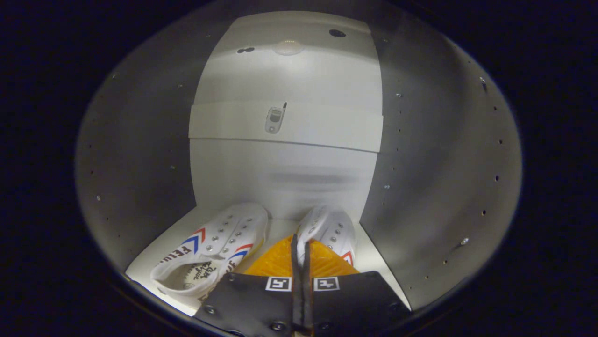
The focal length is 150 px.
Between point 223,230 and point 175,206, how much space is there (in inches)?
4.72

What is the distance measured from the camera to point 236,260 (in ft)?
0.38

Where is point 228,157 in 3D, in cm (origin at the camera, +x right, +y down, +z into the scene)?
(-11.9, -3.1, 22.1)

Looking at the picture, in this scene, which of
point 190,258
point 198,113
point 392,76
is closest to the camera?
point 190,258

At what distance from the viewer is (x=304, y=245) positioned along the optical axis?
0.12 metres

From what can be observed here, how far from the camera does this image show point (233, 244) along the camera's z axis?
0.14 metres

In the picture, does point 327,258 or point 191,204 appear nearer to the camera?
point 327,258

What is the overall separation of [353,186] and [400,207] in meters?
0.10

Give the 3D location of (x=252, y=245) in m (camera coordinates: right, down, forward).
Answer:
(-0.057, 0.090, 0.147)

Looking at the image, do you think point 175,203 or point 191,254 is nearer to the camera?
point 191,254

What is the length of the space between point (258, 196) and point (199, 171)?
0.12m

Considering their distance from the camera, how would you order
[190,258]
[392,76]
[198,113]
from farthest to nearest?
[198,113] → [392,76] → [190,258]

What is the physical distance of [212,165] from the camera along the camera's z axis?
0.22m

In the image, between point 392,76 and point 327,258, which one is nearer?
point 327,258

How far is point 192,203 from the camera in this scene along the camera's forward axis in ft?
0.77

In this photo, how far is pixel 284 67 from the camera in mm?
185

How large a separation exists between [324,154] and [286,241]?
0.486ft

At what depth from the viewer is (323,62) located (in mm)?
184

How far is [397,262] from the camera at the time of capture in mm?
125

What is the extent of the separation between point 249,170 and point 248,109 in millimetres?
108

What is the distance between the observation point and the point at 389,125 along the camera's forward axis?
0.611ft

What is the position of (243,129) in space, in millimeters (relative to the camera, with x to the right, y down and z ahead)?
(-90, -78, 209)

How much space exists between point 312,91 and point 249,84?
0.330 ft
